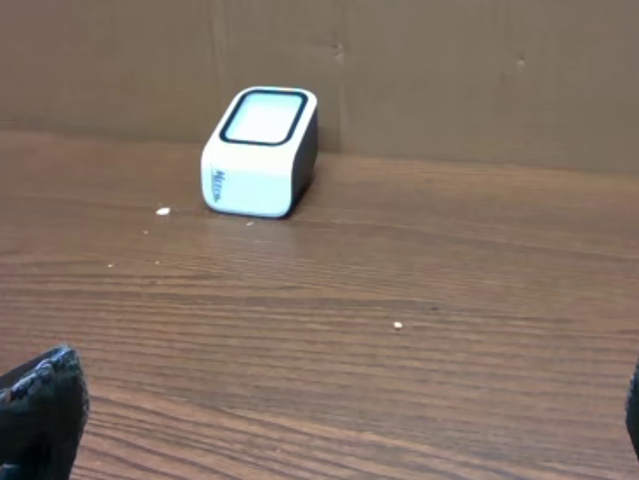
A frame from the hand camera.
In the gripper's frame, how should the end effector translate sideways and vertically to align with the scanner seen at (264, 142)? 8.6 centimeters left and 12.0 centimeters down
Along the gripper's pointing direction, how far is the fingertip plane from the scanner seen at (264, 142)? around 41.3 centimeters
